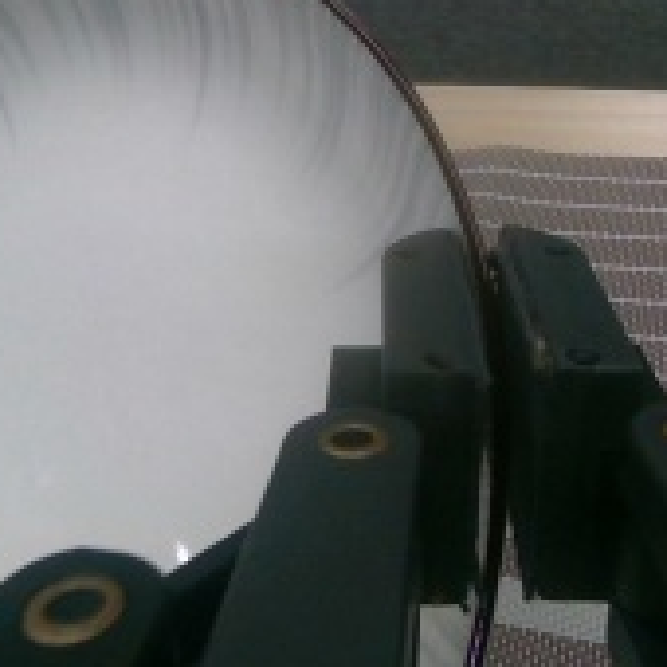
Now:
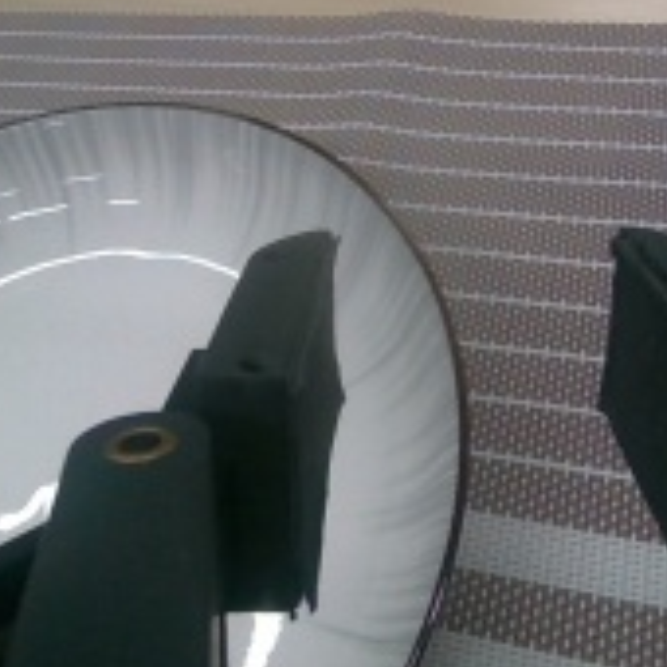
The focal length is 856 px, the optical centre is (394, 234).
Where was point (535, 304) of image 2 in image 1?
hidden
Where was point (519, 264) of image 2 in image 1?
hidden
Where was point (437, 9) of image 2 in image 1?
[517, 146]
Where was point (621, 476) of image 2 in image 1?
out of view
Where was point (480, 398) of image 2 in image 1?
hidden
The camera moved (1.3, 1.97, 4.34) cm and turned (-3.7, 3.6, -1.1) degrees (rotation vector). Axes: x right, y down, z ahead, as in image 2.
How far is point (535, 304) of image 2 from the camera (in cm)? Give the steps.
Match in image 1: hidden, so can't triangulate
Depth ≈ 20.0 cm
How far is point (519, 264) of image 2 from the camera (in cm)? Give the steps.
Match in image 1: hidden, so can't triangulate
Depth ≈ 20.8 cm
